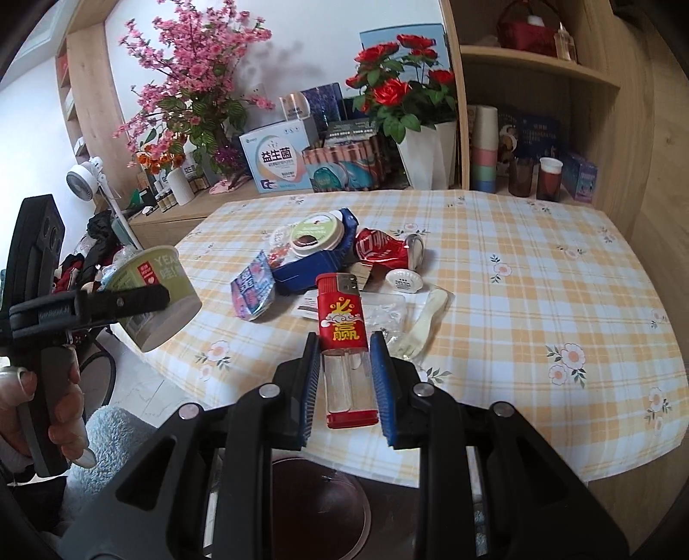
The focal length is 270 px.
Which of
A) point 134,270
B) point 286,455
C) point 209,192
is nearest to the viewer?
point 134,270

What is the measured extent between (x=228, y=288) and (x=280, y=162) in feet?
1.743

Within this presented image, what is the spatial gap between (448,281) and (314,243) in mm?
204

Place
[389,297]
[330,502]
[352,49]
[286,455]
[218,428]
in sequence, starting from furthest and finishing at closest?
1. [352,49]
2. [330,502]
3. [286,455]
4. [389,297]
5. [218,428]

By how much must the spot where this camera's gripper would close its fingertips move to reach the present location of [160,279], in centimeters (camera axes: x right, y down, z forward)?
(-13.6, -3.4, 3.0)

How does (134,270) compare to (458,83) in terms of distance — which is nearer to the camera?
(134,270)

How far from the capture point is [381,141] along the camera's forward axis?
69.1cm

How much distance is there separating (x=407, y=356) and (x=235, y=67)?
1261 mm

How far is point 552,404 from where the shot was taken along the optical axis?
19.4 cm

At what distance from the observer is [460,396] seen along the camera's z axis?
239 millimetres

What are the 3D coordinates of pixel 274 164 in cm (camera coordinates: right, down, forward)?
(-24.2, -37.8, 82.4)

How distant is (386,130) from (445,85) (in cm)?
18.7

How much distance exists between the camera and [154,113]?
0.757m

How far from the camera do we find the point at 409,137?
552 millimetres

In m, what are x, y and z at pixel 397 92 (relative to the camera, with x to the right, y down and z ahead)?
(0.104, -0.368, 0.434)

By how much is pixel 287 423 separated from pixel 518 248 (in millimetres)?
459

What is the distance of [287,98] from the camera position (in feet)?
2.441

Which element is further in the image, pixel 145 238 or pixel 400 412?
pixel 145 238

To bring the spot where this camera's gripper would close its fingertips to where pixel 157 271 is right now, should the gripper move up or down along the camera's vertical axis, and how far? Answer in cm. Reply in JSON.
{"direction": "up", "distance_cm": 4.0}

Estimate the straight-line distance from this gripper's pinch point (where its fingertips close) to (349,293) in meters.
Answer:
0.030

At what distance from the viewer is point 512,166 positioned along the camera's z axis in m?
0.553

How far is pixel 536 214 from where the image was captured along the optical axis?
0.458 meters

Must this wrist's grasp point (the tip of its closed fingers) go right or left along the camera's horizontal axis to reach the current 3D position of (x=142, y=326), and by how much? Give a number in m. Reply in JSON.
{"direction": "left", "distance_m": 0.148}

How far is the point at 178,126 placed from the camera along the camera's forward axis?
745 mm

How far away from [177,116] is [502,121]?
123.0 cm

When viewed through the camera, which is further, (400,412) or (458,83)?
(458,83)

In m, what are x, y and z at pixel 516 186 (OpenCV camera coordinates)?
(0.451, -0.236, 0.565)
